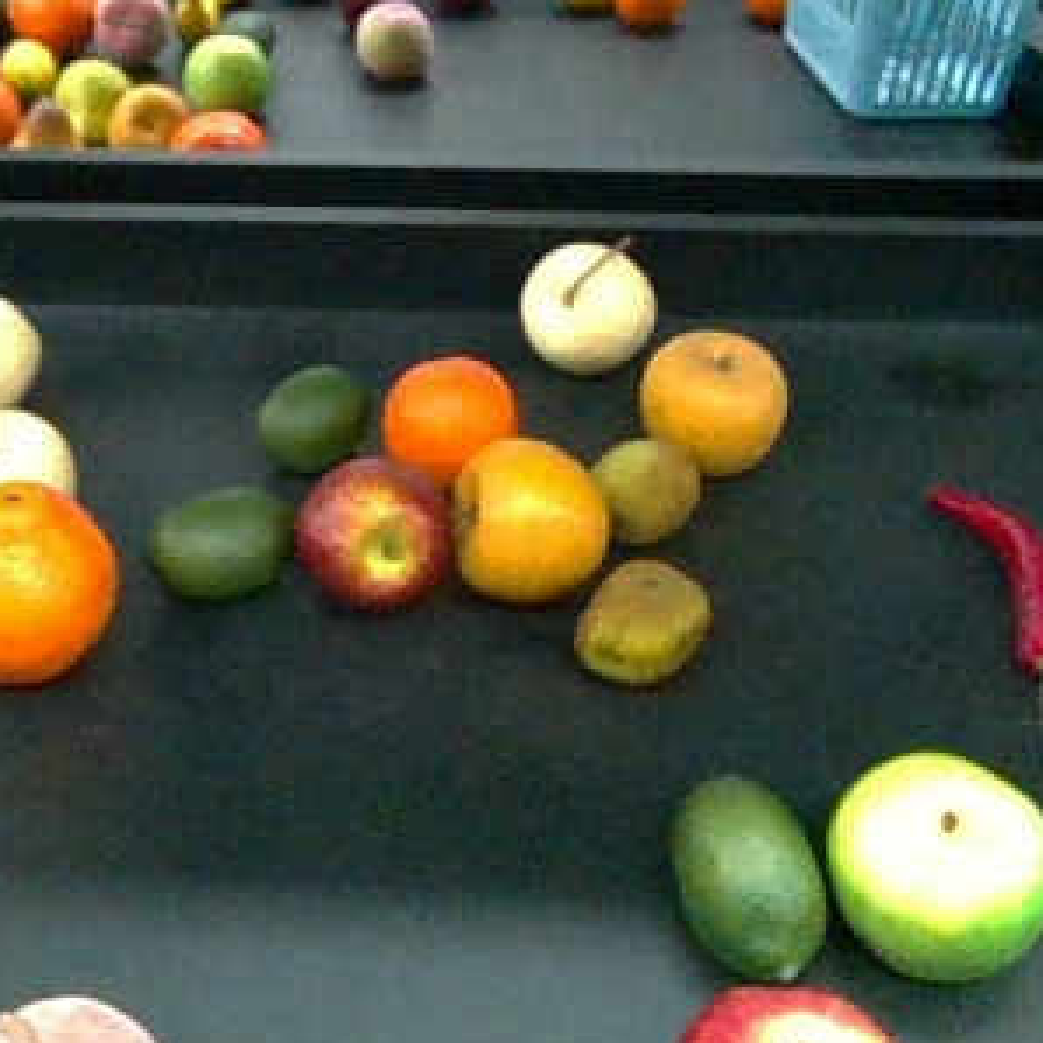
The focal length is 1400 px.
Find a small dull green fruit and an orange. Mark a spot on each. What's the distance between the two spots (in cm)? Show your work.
Small dull green fruit: pixel (645, 621), depth ≈ 68.8 cm
Orange: pixel (15, 568), depth ≈ 66.5 cm
Offset across the image ≈ 30.7 cm
Depth offset = 68.8 - 66.5 = 2.3 cm
Total distance = √(offset across the image² + depth offset²) = √(30.7² + 2.3²) = 30.8 cm
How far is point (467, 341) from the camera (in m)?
1.000
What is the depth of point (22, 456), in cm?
76.2
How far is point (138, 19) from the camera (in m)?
1.492
